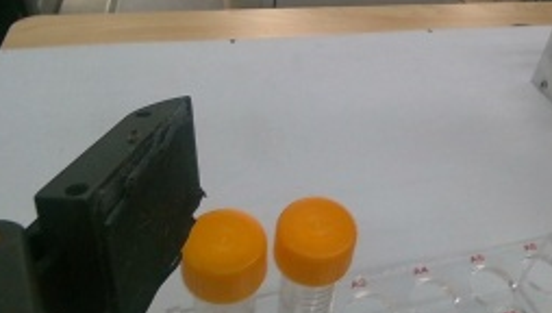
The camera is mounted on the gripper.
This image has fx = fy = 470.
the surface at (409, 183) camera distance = 30.3 centimeters
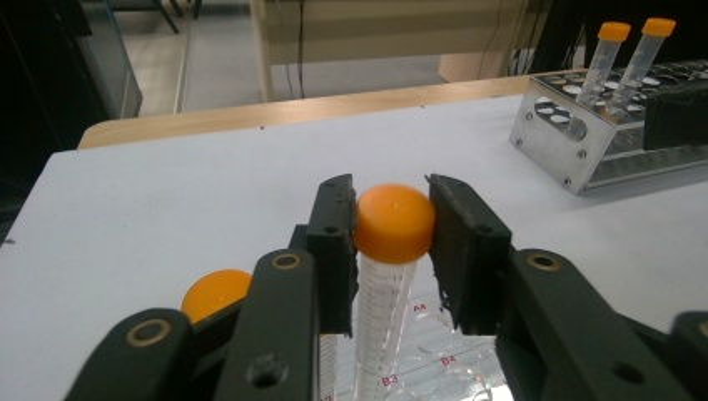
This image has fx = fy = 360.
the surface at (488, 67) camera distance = 175.4 centimeters
